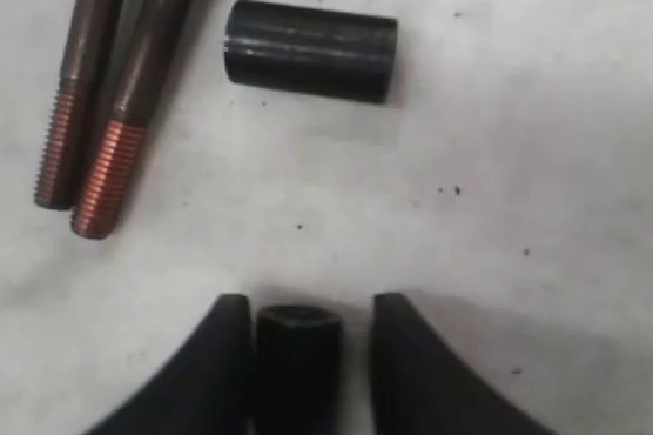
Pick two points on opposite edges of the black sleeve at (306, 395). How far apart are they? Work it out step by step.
Physical span ≈ 1.7 cm
Edge pixels: (254, 393), (339, 397)
Span in the image = √((339 - 254)² + (397 - 393)²) = 85 px
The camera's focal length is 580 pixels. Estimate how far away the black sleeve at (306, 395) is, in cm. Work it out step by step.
Depth = focal length · physical span / span in the image = 580 · 1.7 / 85 = 11.6 cm
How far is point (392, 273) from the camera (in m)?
0.127
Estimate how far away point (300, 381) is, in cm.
10.8
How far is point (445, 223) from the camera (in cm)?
12.6
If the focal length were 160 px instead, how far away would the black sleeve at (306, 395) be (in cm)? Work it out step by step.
Depth = focal length · physical span / span in the image = 160 · 1.7 / 85 = 3.2 cm
